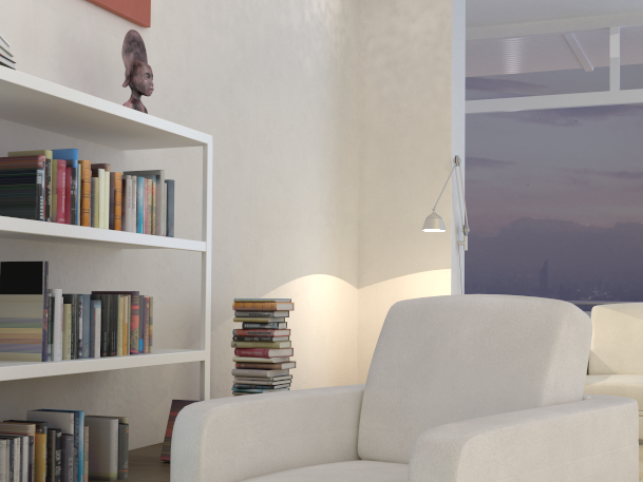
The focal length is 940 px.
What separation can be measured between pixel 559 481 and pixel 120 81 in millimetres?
2941

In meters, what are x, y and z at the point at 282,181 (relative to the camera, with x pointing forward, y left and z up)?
(5.76, 0.23, 0.36)

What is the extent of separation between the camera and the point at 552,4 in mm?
8487

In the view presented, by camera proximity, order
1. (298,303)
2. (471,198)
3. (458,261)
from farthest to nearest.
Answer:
(471,198), (458,261), (298,303)

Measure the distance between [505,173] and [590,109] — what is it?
1.83m

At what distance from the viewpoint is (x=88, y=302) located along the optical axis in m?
3.44

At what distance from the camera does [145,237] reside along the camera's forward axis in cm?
366

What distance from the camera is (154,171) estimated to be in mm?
3907

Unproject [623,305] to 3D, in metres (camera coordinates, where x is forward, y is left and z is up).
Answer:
(6.17, -2.04, -0.43)

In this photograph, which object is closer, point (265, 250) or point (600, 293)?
point (265, 250)

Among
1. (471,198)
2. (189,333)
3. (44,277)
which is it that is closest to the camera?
(44,277)

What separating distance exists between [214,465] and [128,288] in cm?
208

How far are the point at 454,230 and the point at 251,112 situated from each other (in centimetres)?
193

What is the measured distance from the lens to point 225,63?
5.17 metres

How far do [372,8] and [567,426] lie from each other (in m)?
5.28

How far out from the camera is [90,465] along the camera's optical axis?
3.58 m

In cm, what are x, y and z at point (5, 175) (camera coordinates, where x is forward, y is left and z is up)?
(325, 105, 22)

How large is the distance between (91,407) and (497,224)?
10.3 m

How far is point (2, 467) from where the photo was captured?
10.0 feet

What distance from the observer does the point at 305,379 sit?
6.00 m

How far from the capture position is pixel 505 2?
8.47m

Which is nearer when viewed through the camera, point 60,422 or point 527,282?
point 60,422

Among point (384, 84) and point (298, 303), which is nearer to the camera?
point (298, 303)
